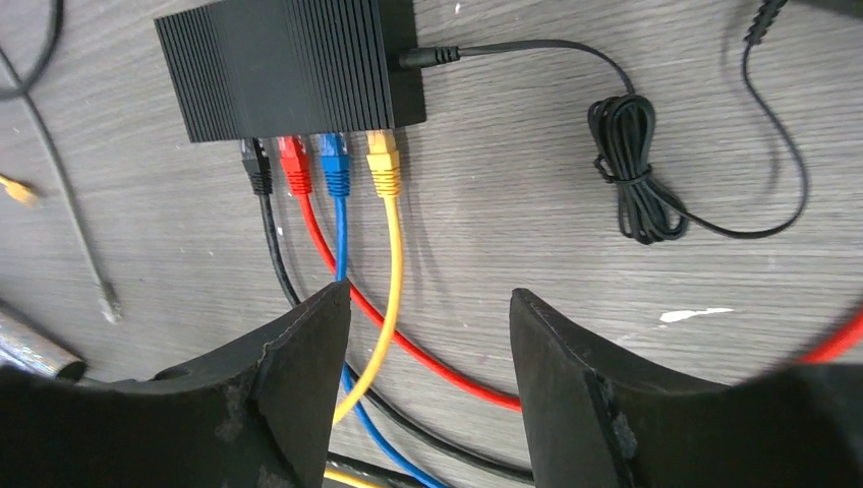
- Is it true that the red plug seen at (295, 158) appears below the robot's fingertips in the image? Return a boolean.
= False
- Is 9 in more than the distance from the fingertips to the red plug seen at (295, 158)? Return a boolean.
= True
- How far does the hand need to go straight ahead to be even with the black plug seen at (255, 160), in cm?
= 11.0
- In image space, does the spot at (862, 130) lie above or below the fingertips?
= Above
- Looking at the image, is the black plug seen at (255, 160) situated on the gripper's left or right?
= left
